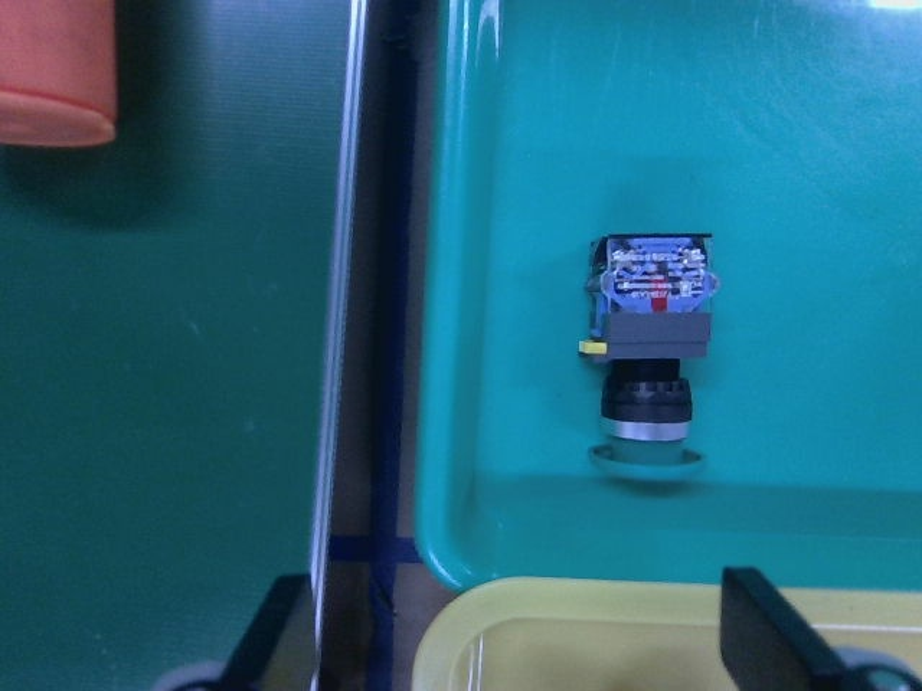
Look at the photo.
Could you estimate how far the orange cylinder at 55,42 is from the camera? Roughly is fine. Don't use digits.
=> One hundred forty-nine millimetres.
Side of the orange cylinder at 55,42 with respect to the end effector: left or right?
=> Left.
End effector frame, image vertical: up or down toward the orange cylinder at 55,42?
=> Up.
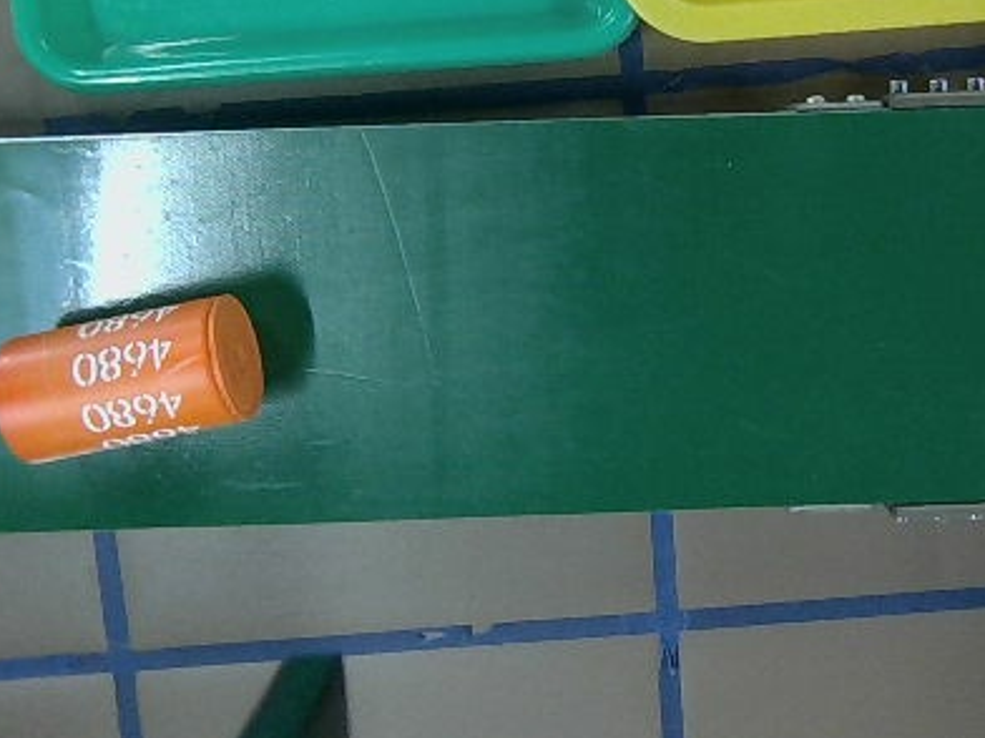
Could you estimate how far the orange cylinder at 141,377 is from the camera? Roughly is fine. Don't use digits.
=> Four hundred thirteen millimetres.
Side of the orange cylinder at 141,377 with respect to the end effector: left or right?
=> Left.
